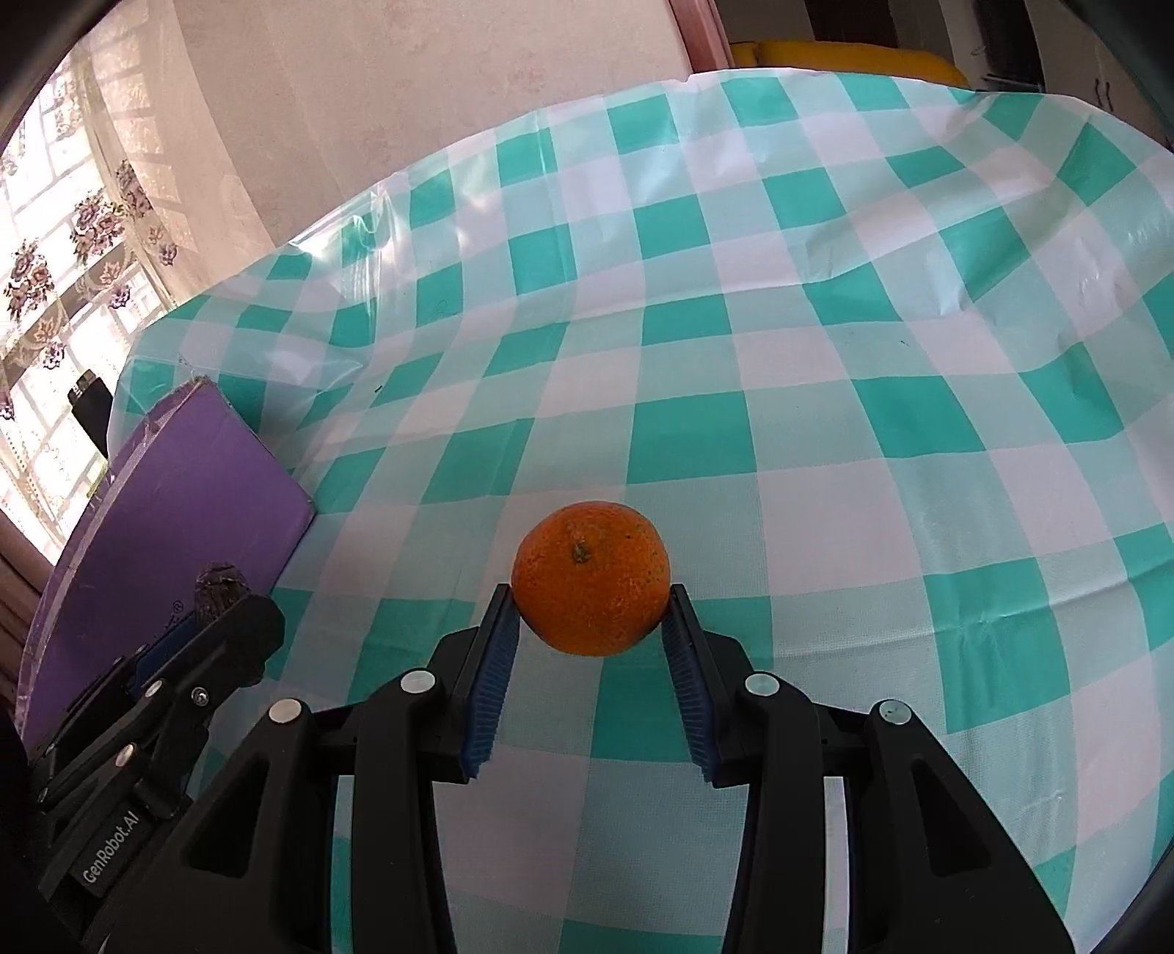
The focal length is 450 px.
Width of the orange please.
4.0 centimeters
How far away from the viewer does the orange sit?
10.3 centimeters
